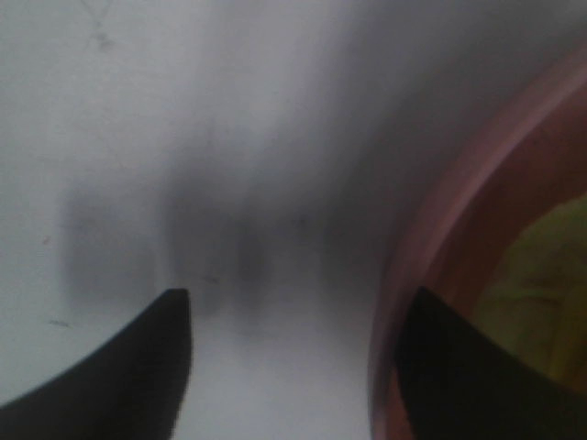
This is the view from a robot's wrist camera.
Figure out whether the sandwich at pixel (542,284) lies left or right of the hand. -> right
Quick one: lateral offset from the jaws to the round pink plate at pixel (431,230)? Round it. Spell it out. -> right: four centimetres
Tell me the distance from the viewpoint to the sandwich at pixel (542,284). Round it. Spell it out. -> eleven centimetres
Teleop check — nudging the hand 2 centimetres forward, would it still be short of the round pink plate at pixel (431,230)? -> nope
